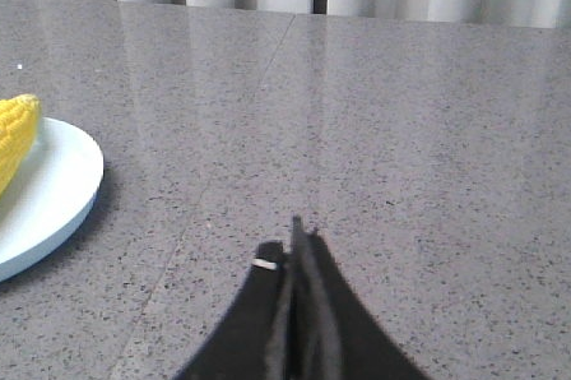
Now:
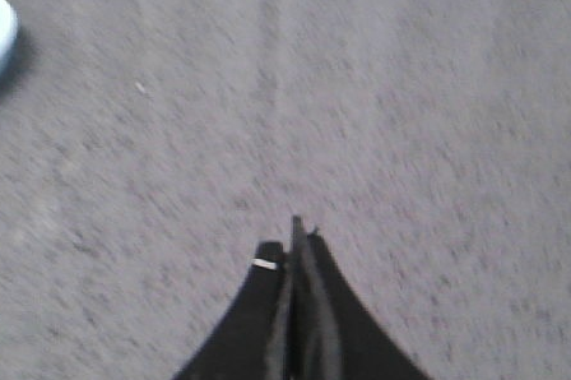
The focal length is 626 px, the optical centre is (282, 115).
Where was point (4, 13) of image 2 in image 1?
[92, 150]
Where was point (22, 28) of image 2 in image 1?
[105, 163]
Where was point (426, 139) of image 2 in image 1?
[462, 284]
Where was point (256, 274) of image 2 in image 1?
on the gripper
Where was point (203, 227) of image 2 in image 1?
hidden
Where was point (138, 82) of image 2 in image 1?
[207, 219]
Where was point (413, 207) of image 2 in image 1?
[451, 356]
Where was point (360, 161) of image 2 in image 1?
[403, 306]
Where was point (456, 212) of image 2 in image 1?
[490, 362]
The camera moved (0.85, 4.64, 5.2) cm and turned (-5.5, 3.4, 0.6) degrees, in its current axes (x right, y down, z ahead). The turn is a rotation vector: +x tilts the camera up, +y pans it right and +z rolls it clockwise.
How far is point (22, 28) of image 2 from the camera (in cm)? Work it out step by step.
In image 1: (105, 163)
Lens distortion: small
With the camera's turn undone = (105, 163) rotated by (5.5, -3.4, -0.6) degrees = (65, 105)
Shift in y = 105 - 28 = 77 px
Pixels from centre = 105 - 115 = -10 px
Depth = (focal length * move down - pixels from centre * move ahead) / shift = (626 * 4.64 - (-10) * 5.2) / 77 = (2904.64 - (-52)) / 77 = 2956.64 / 77 = 38.4 cm
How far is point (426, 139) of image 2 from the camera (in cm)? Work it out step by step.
In image 1: (462, 284)
Lens distortion: small
With the camera's turn undone = (462, 284) rotated by (5.5, -3.4, -0.6) degrees = (421, 217)
Shift in y = 217 - 139 = 78 px
Pixels from centre = 217 - 115 = 102 px
Depth = (focal length * move down - pixels from centre * move ahead) / shift = (626 * 4.64 - 102 * 5.2) / 78 = (2904.64 - 530.4) / 78 = 2374.24 / 78 = 30.4 cm
